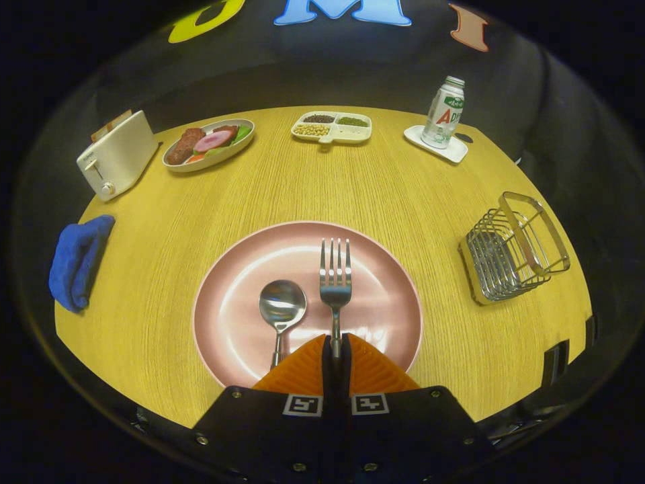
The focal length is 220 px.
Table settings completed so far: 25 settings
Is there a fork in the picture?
Yes, there is.
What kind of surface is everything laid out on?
A light wood-grain tabletop
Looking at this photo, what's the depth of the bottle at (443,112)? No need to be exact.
308 mm
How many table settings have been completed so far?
25 settings
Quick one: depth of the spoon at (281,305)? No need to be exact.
180 mm
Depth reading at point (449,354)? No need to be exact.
157 mm
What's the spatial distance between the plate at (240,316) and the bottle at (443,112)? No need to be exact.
495 mm
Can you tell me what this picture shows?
A gripper with orange fingers reaches over a pink plate holding a fork and spoon, with a toaster, dishes of food, a bottle, a wire basket and a blue cloth around it on a table.
